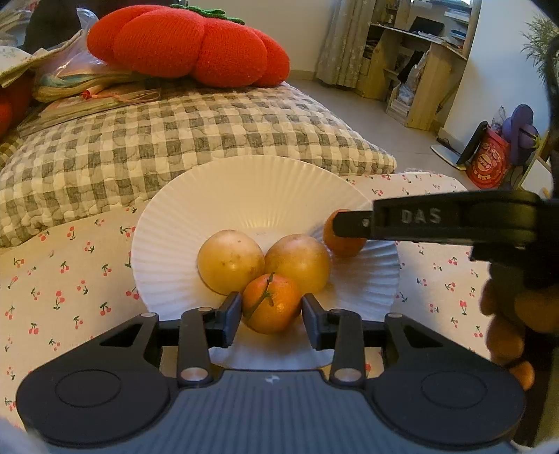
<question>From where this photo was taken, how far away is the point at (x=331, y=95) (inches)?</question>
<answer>70.0in</answer>
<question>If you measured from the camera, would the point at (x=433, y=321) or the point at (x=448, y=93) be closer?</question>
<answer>the point at (x=433, y=321)</answer>
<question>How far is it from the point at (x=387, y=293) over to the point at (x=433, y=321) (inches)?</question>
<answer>3.6in</answer>
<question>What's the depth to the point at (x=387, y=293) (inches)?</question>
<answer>6.9in</answer>
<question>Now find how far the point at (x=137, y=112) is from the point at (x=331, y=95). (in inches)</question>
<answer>74.4in</answer>
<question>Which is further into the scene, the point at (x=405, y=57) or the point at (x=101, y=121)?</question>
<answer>the point at (x=405, y=57)</answer>
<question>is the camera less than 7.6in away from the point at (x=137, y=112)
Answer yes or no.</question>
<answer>no</answer>
